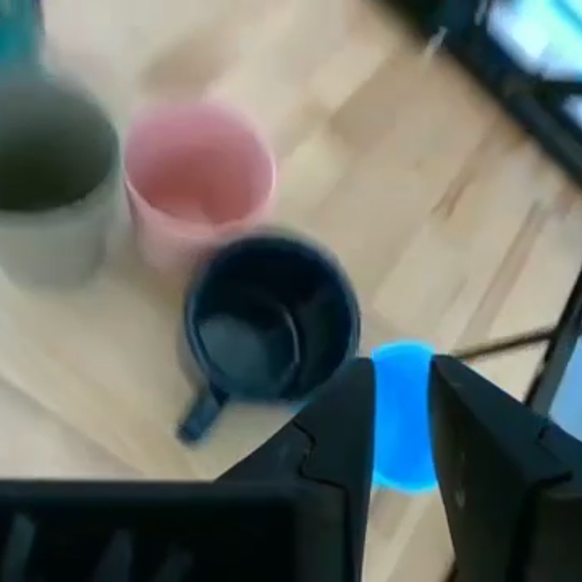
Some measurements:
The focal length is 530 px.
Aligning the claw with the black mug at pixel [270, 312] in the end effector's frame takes 68 millimeters left and 86 millimeters down.
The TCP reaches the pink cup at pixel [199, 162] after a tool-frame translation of 104 millimeters left, 23 millimeters up and 236 millimeters forward.
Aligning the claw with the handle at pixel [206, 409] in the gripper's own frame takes 104 millimeters left and 130 millimeters down.
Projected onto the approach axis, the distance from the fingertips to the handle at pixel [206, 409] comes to 198 millimeters.
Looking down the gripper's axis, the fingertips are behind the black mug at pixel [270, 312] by 258 millimeters.
